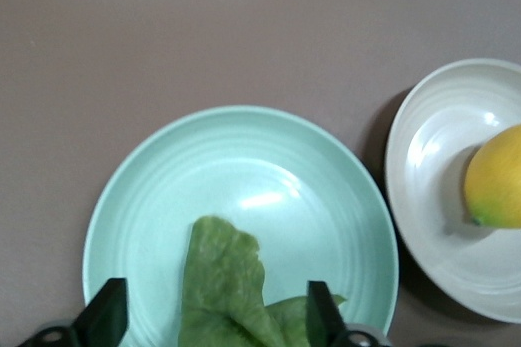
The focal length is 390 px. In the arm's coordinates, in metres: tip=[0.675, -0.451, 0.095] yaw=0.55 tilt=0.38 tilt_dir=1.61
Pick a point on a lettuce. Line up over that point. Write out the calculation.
Lettuce: pixel (218, 301)
Where the gripper would land: (200, 290)
Gap right in the image ≈ 0.011 m
Gap up in the image ≈ -0.007 m
Image right, in the arm's axes = (cos(yaw), sin(yaw)) = (cos(0.55), sin(0.55)) = (0.853, 0.523)
Image up, in the arm's axes = (-sin(yaw), cos(yaw)) = (-0.523, 0.853)
Move = gap right × image right + gap up × image up = 0.011 × (0.853, 0.523) + (-0.007) × (-0.523, 0.853) = (0.013, 0.000) m
Goal = tip + move = (0.675, -0.451) + (0.013, 0.000) = (0.688, -0.451) m
Distance to move = √(0.013² + 0.000²) = 0.013 m
Lined up before the move (within 0.02 m)? 0.013 < 0.02, so yes
